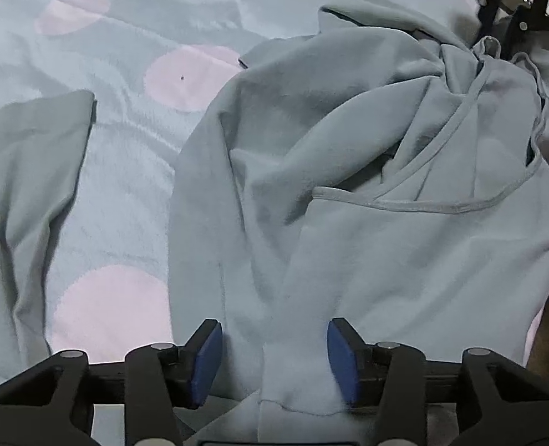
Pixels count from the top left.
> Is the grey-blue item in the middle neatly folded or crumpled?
It is crumpled, with loose folds and creases.
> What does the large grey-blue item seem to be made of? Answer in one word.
Fabric
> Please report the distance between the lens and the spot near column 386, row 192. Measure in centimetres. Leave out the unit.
19.3
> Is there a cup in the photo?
No, there isn't.
